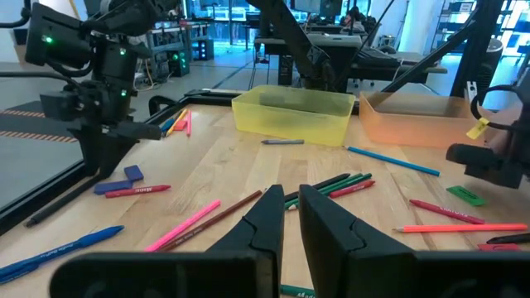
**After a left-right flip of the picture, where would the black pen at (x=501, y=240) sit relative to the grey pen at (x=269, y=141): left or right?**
Left.

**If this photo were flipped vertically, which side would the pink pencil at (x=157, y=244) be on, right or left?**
Left.

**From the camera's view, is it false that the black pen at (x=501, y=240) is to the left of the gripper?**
Yes.

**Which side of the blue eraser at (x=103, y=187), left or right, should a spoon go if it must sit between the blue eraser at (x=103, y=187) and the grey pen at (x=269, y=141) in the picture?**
Right.

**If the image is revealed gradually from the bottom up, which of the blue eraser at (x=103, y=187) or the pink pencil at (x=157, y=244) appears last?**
The blue eraser.

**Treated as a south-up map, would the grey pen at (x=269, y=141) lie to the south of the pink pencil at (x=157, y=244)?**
Yes.

